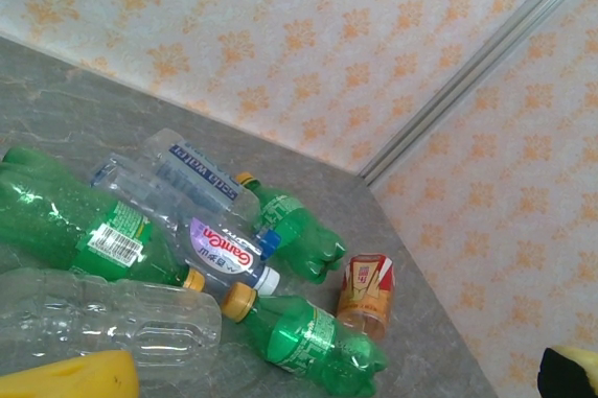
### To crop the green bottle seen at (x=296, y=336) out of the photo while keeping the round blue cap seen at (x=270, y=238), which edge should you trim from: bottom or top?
Bottom.

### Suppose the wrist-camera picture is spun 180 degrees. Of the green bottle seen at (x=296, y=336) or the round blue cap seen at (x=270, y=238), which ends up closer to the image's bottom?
The round blue cap.

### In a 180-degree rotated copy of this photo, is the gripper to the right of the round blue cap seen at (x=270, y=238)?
No.

